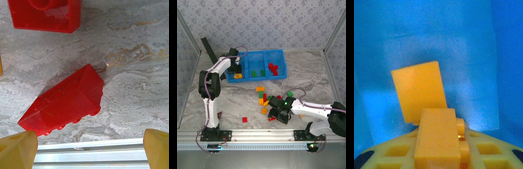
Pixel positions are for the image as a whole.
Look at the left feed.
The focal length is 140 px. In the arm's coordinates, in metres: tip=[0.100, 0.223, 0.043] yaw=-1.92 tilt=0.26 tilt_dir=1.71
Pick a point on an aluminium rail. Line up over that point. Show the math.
Aluminium rail: pixel (92, 153)
Going straight down, the gripper lands at: (99, 105)
Gap right in the image ≈ -0.006 m
Gap up in the image ≈ -0.075 m
Image right, in the arm's axes = (cos(yaw), sin(yaw)) = (cos(-1.92), sin(-1.92)) = (-0.342, -0.940)
Image up, in the arm's axes = (-sin(yaw), cos(yaw)) = (0.940, -0.342)
Move = gap right · image right + gap up · image up = -0.006 · (-0.342, -0.940) + (-0.075) · (0.940, -0.342) = (-0.068, 0.031) m
New position = tip + move = (0.100, 0.223) + (-0.068, 0.031) = (0.032, 0.254) m
Length of the move = √((-0.068)² + 0.031²) = 0.075 m
Lined up before the move (within 0.02 m)? 0.075 ≥ 0.02, so no
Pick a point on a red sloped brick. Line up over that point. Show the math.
Red sloped brick: pixel (64, 102)
Going straight down, the gripper lands at: (99, 105)
Gap right in the image ≈ -0.016 m
Gap up in the image ≈ 0.026 m
Image right, in the arm's axes = (cos(yaw), sin(yaw)) = (cos(-1.92), sin(-1.92)) = (-0.342, -0.940)
Image up, in the arm's axes = (-sin(yaw), cos(yaw)) = (0.940, -0.342)
Move = gap right · image right + gap up · image up = -0.016 · (-0.342, -0.940) + 0.026 · (0.940, -0.342) = (0.030, 0.006) m
New position = tip + move = (0.100, 0.223) + (0.030, 0.006) = (0.130, 0.229) m
Length of the move = √(0.030² + 0.006²) = 0.031 m
Lined up before the move (within 0.02 m)? 0.031 ≥ 0.02, so no
